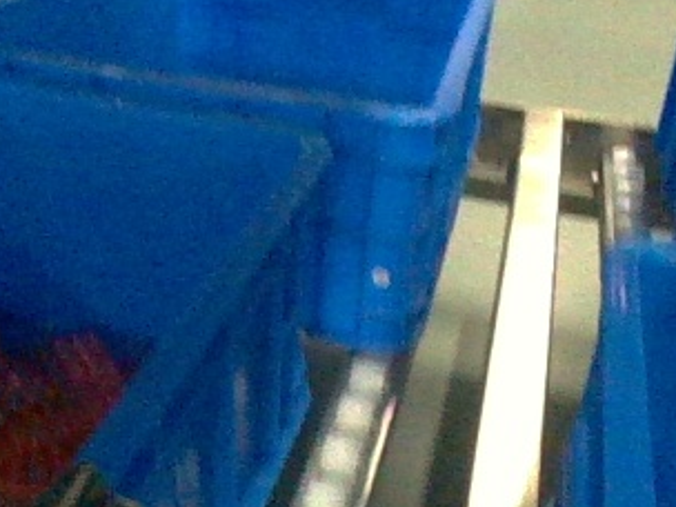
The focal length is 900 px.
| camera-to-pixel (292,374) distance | 48 cm. |
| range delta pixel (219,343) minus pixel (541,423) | -18 cm. |
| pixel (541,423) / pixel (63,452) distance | 26 cm. |
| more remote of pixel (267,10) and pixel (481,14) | Pixel (267,10). |
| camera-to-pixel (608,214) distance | 76 cm. |
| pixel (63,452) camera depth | 43 cm. |
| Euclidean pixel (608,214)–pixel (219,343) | 51 cm. |
